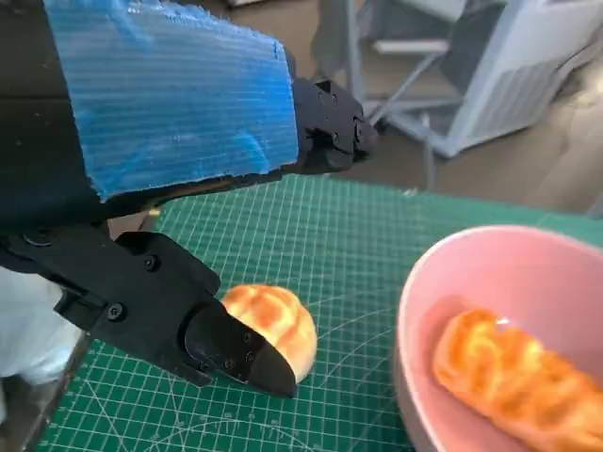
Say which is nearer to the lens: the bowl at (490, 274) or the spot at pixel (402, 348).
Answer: the spot at pixel (402, 348)
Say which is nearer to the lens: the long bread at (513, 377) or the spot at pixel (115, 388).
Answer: the long bread at (513, 377)
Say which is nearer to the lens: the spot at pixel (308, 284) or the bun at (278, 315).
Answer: the bun at (278, 315)
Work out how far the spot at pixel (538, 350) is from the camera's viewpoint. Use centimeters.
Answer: 22.8 centimeters
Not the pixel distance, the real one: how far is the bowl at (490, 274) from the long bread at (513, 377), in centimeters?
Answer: 7.5 centimeters
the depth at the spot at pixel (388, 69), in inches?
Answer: 49.3 inches
